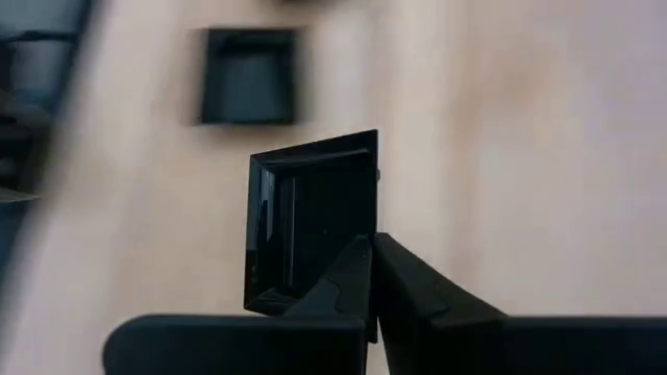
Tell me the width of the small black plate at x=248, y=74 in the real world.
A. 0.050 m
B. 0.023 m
A

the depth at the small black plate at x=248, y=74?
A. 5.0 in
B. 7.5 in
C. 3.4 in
B

